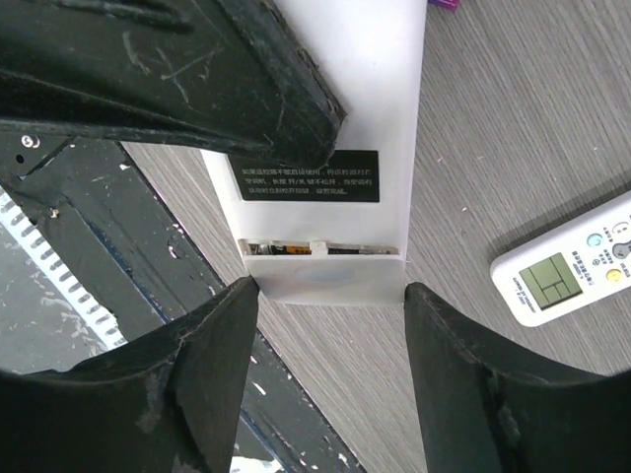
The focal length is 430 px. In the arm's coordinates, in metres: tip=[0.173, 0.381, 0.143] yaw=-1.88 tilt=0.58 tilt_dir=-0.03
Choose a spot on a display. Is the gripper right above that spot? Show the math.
Display: at (548, 278)
Going straight down, the gripper lands at: (328, 286)
Offset right in the picture ≈ 0.109 m
Offset up in the picture ≈ -0.038 m
Picture right, in the arm's axes = (cos(yaw), sin(yaw)) = (cos(-1.88), sin(-1.88)) = (-0.304, -0.953)
Picture up, in the arm's axes = (-sin(yaw), cos(yaw)) = (0.953, -0.304)
Move = offset right × picture right + offset up × picture up = 0.109 × (-0.304, -0.953) + (-0.038) × (0.953, -0.304) = (-0.069, -0.092) m
Goal = tip + move = (0.173, 0.381) + (-0.069, -0.092) = (0.104, 0.289) m
Length of the move = √((-0.069)² + (-0.092)²) = 0.115 m
Lined up (within 0.02 m)? 0.115 ≥ 0.02, so no
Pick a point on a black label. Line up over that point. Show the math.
Black label: at (345, 181)
Going straight down, the gripper lands at: (328, 286)
Offset right in the picture ≈ 0.010 m
Offset up in the picture ≈ 0.043 m
Picture right, in the arm's axes = (cos(yaw), sin(yaw)) = (cos(-1.88), sin(-1.88)) = (-0.304, -0.953)
Picture up, in the arm's axes = (-sin(yaw), cos(yaw)) = (0.953, -0.304)
Move = offset right × picture right + offset up × picture up = 0.010 × (-0.304, -0.953) + 0.043 × (0.953, -0.304) = (0.038, -0.023) m
Goal = tip + move = (0.173, 0.381) + (0.038, -0.023) = (0.211, 0.358) m
Length of the move = √(0.038² + (-0.023)²) = 0.044 m
Lined up before the move (within 0.02 m)? 0.044 ≥ 0.02, so no
